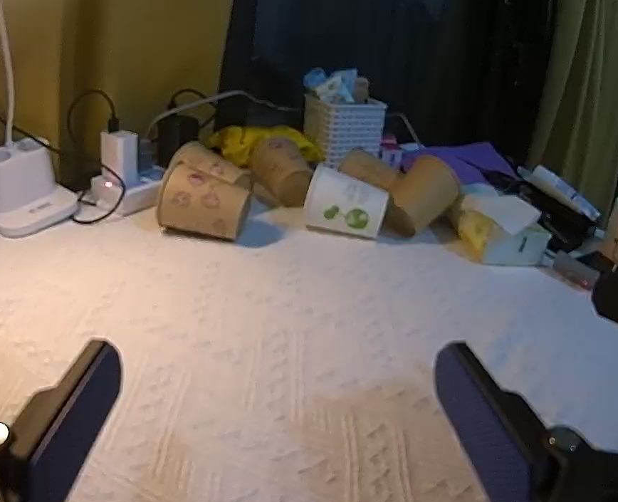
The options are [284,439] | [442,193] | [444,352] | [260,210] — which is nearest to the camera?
[444,352]

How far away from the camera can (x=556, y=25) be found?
0.908 meters

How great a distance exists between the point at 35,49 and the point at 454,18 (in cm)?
101.5

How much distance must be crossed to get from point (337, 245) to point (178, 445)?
28.5 cm

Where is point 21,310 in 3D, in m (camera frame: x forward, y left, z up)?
(0.285, 0.223, -0.049)

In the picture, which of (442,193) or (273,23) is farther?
(273,23)

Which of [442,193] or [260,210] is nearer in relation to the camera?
[442,193]

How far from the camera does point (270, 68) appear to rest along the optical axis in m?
0.658

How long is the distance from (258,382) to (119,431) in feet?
0.314

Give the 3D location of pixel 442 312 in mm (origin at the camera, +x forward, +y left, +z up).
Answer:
(371, -118, -55)

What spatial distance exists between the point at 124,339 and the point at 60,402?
0.224m

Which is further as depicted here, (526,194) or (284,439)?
(526,194)

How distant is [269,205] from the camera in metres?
0.533

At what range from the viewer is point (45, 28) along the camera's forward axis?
35.8cm

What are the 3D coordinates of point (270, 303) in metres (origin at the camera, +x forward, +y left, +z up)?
(0.357, 0.032, -0.043)

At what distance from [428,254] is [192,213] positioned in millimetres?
252

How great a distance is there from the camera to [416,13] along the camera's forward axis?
0.882 m

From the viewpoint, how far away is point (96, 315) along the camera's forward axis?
302 mm

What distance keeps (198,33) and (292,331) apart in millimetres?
400

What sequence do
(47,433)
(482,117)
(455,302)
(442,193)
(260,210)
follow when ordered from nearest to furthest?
(47,433) → (455,302) → (442,193) → (260,210) → (482,117)

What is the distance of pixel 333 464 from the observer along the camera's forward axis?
22.5cm

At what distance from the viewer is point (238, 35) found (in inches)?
23.04

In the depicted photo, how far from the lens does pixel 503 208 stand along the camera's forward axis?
0.447m
